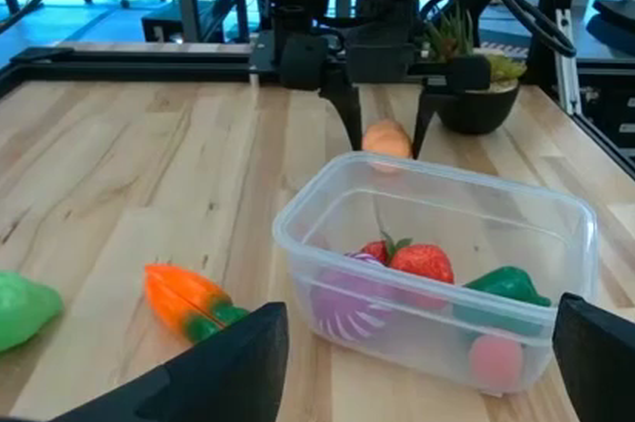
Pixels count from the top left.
From the camera's view, to reach the orange carrot, which way must the strawberry at (423, 261) travel horizontally?
=> left
Moving 0.07 meters along the pointing direction, do the gripper's fingertips overshoot the orange carrot? Answer yes or no.
=> no
